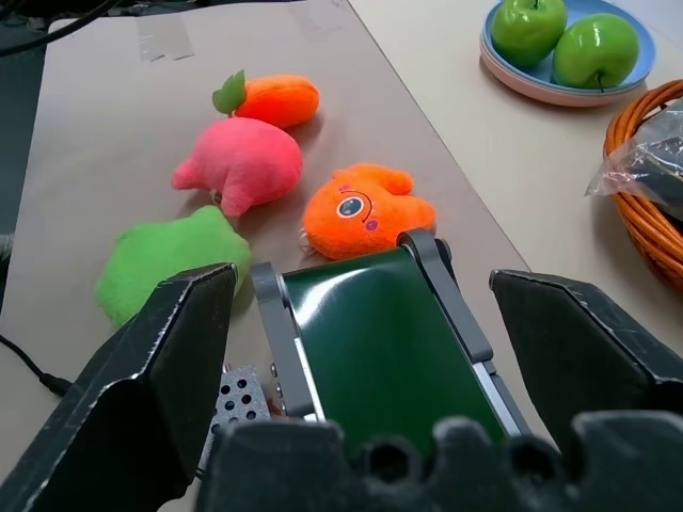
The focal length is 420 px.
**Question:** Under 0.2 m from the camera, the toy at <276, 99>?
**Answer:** no

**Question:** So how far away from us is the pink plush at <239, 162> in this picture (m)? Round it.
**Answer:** 0.32 m

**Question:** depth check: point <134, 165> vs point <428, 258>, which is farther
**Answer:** point <134, 165>

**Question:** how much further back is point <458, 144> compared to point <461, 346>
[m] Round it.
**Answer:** 0.20 m

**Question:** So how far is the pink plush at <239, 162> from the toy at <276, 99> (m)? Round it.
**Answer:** 0.09 m

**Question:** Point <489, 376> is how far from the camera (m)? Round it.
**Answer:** 0.22 m

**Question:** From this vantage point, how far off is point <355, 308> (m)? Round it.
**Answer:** 0.24 m

